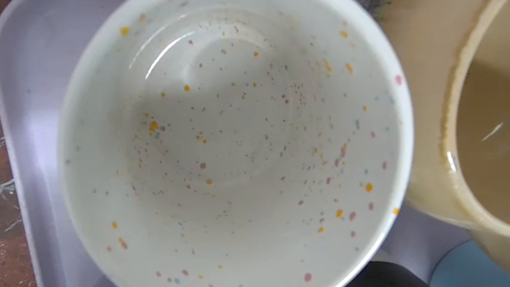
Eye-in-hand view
- Imagine someone sliding the lavender rectangular tray near column 45, row 28 over to the white speckled ceramic mug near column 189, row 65. Right or left, in the image?
- right
- Is the gripper opening of 5.6 centimetres too narrow to fit around the white speckled ceramic mug?
- yep
